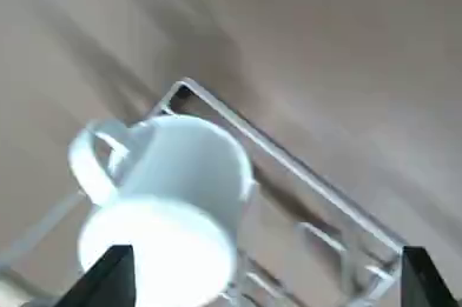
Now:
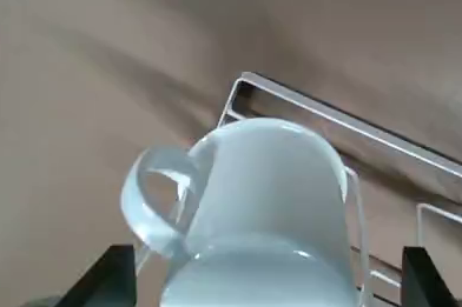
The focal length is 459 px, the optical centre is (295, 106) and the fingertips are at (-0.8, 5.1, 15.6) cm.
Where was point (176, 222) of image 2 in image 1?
[112, 177]
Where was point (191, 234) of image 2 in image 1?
[122, 189]
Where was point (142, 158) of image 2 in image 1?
[95, 124]
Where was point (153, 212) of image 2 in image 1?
[99, 165]
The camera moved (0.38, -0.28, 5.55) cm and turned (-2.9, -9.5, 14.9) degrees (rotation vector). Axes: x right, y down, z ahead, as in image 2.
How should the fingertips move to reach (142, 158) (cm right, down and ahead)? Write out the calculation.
In image 1: (95, 124)
Lens distortion: small
Corrected for the turn = (95, 124) rotated by (2.9, 9.5, -14.9) degrees = (187, 139)
Disparity in x = 187 - 142 = 45 px
Pixels from centre = 187 - 295 = -108 px
Depth = (focal length * move right - pixels from centre * move ahead) / disparity = (459 * 0.38 - (-108) * 5.55) / 45 = (174.42 - (-599.4)) / 45 = 773.82 / 45 = 17.2 cm
Right of the camera = (x - centre x) * depth / focal length = (142 - 295) * 17.2 / 459 = -5.7 cm
Down from the camera = (y - centre y) * depth / focal length = (158 - 106) * 17.2 / 459 = 1.9 cm
Offset = (right, down, depth) - fingertips = (-5.7, 1.9, 17.2) - (-0.8, 5.1, 15.6) = (-4.9, -3.2, 1.6) cm
Would closing now pinch that exact spot? no
